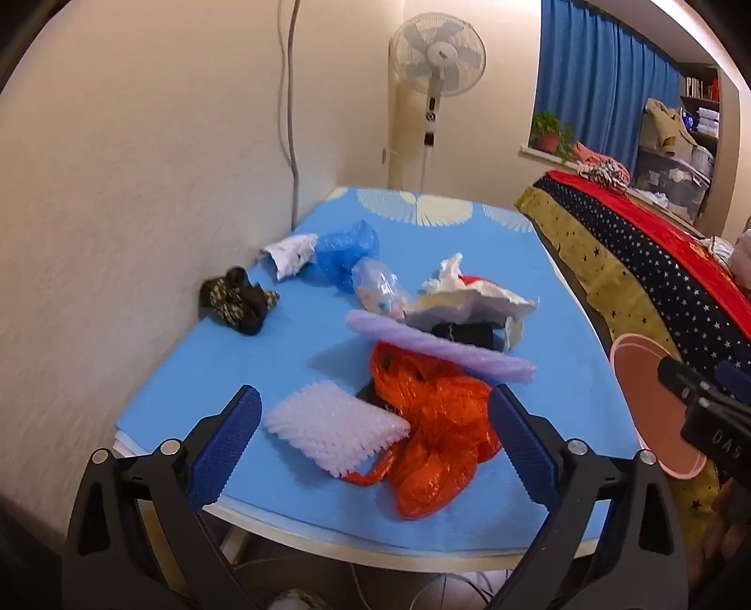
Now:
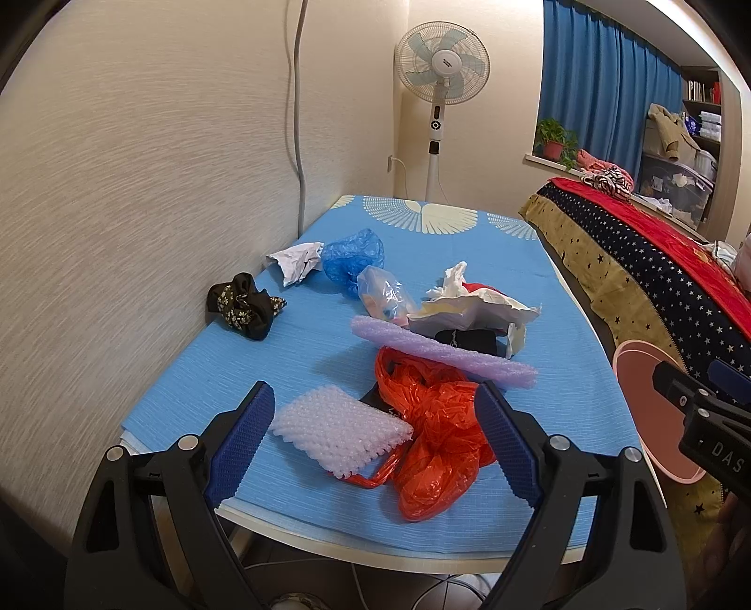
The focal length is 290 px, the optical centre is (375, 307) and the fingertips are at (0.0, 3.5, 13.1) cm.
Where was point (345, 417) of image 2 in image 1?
[340, 414]
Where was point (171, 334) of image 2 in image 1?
[164, 330]
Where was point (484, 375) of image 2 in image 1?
[482, 370]
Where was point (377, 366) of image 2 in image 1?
[372, 360]
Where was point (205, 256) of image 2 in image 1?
[197, 250]
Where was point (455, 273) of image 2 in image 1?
[451, 266]
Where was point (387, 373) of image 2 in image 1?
[383, 368]
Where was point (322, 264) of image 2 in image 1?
[316, 257]
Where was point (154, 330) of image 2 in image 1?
[146, 326]
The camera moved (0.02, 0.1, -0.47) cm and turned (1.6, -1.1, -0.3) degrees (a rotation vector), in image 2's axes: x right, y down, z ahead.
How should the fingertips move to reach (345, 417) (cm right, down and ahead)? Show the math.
In image 1: (340, 414)
Lens distortion: small
Corrected for the turn = (340, 414) rotated by (-1.6, 1.1, 0.3) degrees = (345, 423)
Parallax in y = 423 - 417 = 6 px, too small to triangulate
Estimated depth ≈ 18.2 cm
Right of the camera ≈ -2.0 cm
Down from the camera ≈ 7.3 cm
Offset = (right, down, depth) - fingertips = (-2.0, 7.3, 18.2) - (0.0, 3.5, 13.1) = (-2.0, 3.8, 5.1) cm
If I closed now, would that point be between the fingertips? no
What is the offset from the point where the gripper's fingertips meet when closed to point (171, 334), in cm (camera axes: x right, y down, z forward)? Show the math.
In image 1: (164, 330)
Lens distortion: too large to triangulate
Estimated depth ≈ 22.8 cm
Right of the camera ≈ -19.7 cm
Down from the camera ≈ 2.7 cm
Offset = (right, down, depth) - fingertips = (-19.7, 2.7, 22.8) - (0.0, 3.5, 13.1) = (-19.7, -0.8, 9.7) cm
If I closed now, would that point be between the fingertips? no
